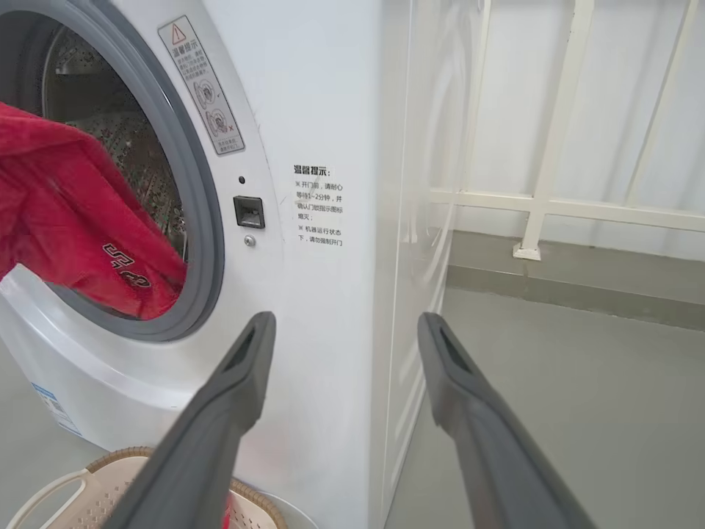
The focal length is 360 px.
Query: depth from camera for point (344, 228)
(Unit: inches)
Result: Somewhere near 8.8 in.
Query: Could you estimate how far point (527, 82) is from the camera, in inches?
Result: I'd estimate 43.3 in.
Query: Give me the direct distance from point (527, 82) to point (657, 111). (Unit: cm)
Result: Approximately 33.5 cm.
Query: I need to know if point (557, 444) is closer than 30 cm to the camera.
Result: No
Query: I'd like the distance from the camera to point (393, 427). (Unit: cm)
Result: Depth: 41.0 cm.
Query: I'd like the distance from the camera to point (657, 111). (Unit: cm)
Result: Around 93.1 cm.
